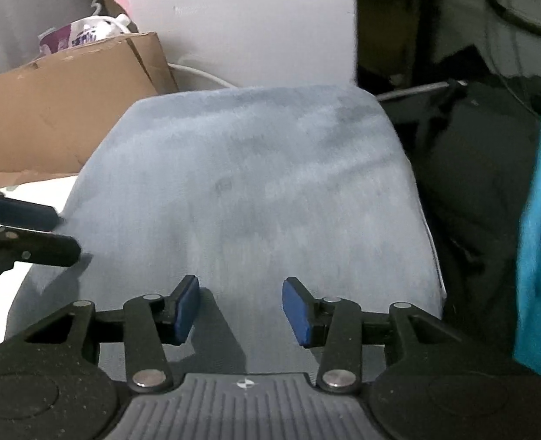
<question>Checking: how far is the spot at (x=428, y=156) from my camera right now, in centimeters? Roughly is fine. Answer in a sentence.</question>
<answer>In this image, the depth of the spot at (x=428, y=156) is roughly 29 centimeters.</answer>
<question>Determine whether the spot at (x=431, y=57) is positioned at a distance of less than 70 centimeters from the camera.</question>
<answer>Yep</answer>
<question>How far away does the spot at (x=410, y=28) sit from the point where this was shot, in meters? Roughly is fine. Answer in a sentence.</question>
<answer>From the viewpoint of this photo, the spot at (x=410, y=28) is 0.44 meters away.</answer>
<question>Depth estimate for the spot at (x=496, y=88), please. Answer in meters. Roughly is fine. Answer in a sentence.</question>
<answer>In this image, the depth of the spot at (x=496, y=88) is roughly 0.30 meters.</answer>
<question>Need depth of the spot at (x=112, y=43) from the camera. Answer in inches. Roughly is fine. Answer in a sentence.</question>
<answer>In this image, the depth of the spot at (x=112, y=43) is roughly 11 inches.</answer>
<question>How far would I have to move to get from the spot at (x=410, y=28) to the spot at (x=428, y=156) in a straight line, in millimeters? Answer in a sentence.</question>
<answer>The 3D distance between the spot at (x=410, y=28) and the spot at (x=428, y=156) comes to 313 millimeters.</answer>
